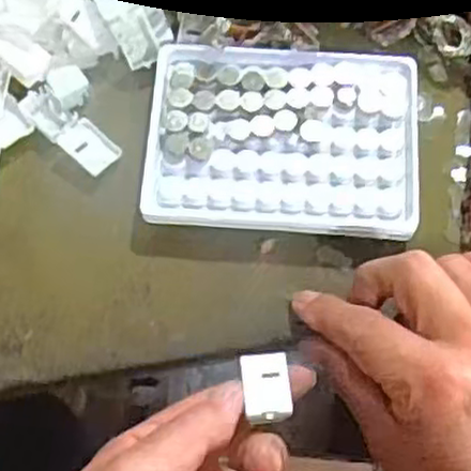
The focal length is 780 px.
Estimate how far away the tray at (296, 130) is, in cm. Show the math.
Edges: (148, 130), (418, 149)
True span ≈ 13.1 cm
Span in the image = sqrt((418 - 148)^2 + (149 - 130)^2) = 271 px
Distance = focal length * true span / span in the image = 780 * 13.1 / 271 = 37.7 cm
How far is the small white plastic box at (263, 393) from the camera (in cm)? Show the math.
Edges: (263, 353), (270, 424)
True span ≈ 2.9 cm
Span in the image = sqrt((270 - 263)^2 + (424 - 353)^2) = 71 px
Distance = focal length * true span / span in the image = 780 * 2.9 / 71 = 31.9 cm
